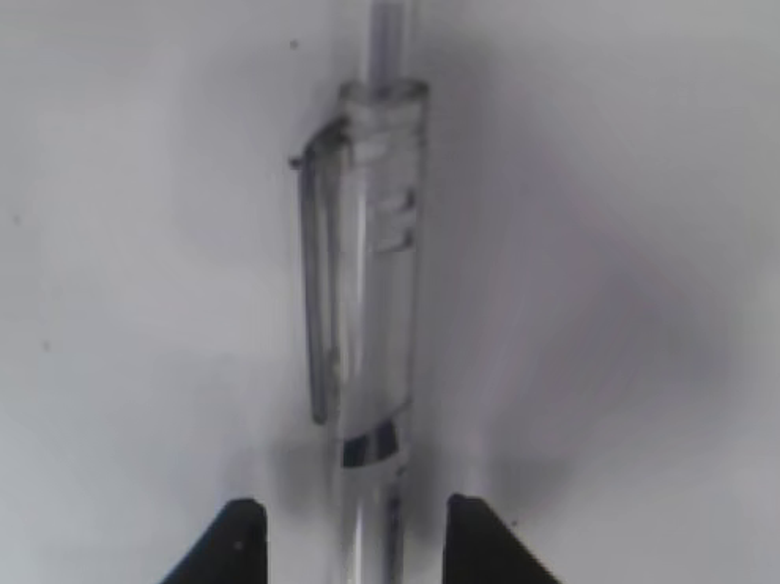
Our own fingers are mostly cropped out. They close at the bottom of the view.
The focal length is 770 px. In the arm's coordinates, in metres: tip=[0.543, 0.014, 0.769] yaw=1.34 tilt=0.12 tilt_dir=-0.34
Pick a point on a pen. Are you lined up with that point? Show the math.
Pen: pixel (371, 395)
Going straight down, the gripper lands at: (355, 556)
Gap right in the image ≈ 0.001 m
Gap up in the image ≈ 0.029 m
Image right, in the arm's axes = (cos(yaw), sin(yaw)) = (cos(1.34), sin(1.34)) = (0.229, 0.973)
Image up, in the arm's axes = (-sin(yaw), cos(yaw)) = (-0.973, 0.229)
Move = gap right × image right + gap up × image up = 0.001 × (0.229, 0.973) + 0.029 × (-0.973, 0.229) = (-0.028, 0.008) m
Goal = tip + move = (0.543, 0.014) + (-0.028, 0.008) = (0.515, 0.022) m
Length of the move = √((-0.028)² + 0.008²) = 0.029 m
Lined up (within 0.02 m)? 0.029 ≥ 0.02, so no
